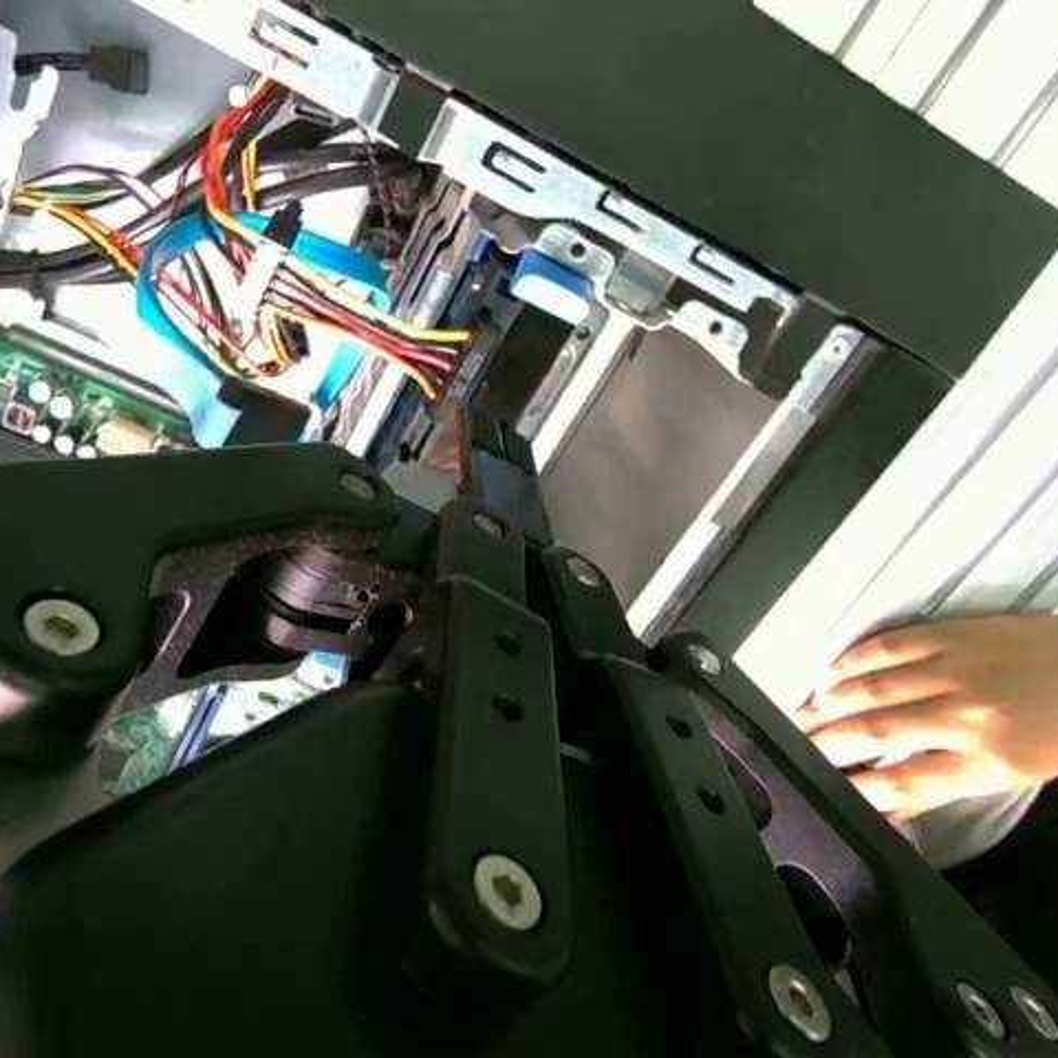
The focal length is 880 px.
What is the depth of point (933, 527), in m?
0.402
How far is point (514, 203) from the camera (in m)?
0.168
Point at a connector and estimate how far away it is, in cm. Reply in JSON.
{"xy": [117, 67], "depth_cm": 29.5}
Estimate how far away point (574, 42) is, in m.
0.151
